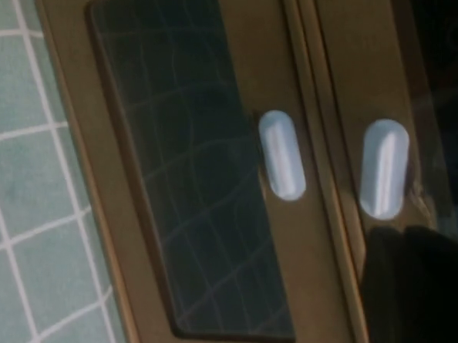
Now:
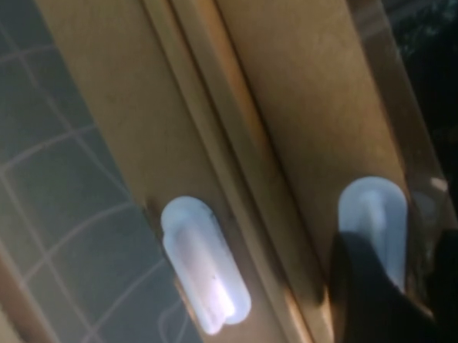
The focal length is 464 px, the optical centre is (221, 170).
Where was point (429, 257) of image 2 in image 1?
moved
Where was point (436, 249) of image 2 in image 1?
on the gripper
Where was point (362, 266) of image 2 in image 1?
on the gripper
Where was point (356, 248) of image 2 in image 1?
on the gripper
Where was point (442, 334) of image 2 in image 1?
on the gripper
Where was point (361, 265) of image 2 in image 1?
on the gripper
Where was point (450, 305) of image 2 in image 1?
on the gripper
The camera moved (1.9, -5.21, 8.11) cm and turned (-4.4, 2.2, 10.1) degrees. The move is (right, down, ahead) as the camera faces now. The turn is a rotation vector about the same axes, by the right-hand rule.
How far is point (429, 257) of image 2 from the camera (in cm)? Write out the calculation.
In image 1: it moved, so can't triangulate
Depth ≈ 11.4 cm
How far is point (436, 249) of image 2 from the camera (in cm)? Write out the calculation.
In image 1: it moves with the camera, so can't triangulate
Depth ≈ 11.1 cm
